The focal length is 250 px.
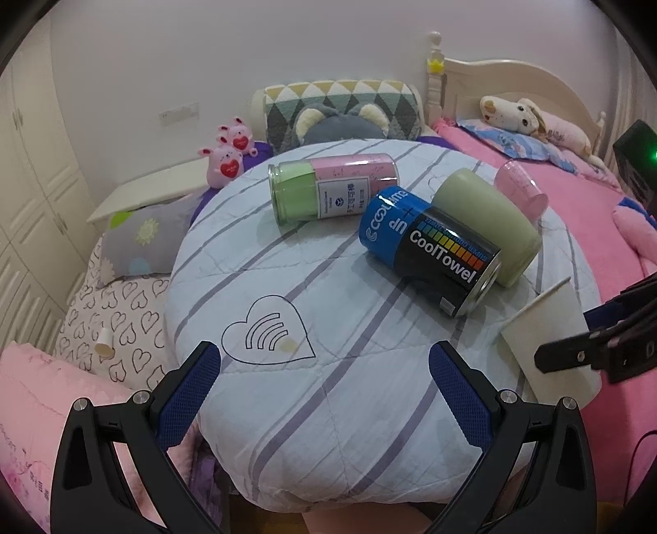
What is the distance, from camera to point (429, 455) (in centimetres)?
11.3

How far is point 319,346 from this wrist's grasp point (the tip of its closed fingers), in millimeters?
46

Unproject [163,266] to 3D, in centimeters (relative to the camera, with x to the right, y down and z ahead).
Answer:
(-60.4, -1.3, 82.8)

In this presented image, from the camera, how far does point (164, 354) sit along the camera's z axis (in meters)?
0.618

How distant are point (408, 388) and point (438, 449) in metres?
0.048

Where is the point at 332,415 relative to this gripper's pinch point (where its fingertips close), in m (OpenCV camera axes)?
(0.006, 0.055, 0.008)

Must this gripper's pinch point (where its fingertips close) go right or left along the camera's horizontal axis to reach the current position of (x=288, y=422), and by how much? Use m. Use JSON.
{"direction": "left", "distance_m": 0.021}

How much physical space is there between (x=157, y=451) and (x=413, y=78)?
139.1 centimetres

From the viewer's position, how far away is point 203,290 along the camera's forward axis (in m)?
0.215

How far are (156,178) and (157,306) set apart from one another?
32.89 inches

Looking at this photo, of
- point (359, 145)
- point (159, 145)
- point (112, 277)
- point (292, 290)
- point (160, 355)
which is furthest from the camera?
point (159, 145)

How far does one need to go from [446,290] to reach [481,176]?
309mm

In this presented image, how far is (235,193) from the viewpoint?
1.106 feet

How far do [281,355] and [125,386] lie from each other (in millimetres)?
733

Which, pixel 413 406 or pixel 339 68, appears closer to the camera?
pixel 413 406

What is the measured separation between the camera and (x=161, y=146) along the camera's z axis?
3.615 feet

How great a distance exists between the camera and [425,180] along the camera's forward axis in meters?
0.333

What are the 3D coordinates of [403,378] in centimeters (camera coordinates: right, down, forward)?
(5.3, 7.1, 15.1)

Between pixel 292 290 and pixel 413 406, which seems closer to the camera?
pixel 413 406

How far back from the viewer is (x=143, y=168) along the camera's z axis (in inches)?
46.37

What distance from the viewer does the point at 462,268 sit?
14.9 centimetres

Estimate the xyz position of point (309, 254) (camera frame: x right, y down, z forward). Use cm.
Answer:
(-1.2, -1.5, 23.8)

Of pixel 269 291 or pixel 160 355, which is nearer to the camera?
pixel 269 291

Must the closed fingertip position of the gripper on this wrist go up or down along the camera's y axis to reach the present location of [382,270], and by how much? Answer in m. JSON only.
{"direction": "up", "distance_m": 0.034}

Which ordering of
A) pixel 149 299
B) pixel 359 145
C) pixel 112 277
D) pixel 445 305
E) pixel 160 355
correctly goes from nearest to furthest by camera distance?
pixel 445 305, pixel 359 145, pixel 160 355, pixel 149 299, pixel 112 277

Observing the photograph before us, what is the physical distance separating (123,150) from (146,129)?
24.1cm

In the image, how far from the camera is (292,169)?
0.238 meters
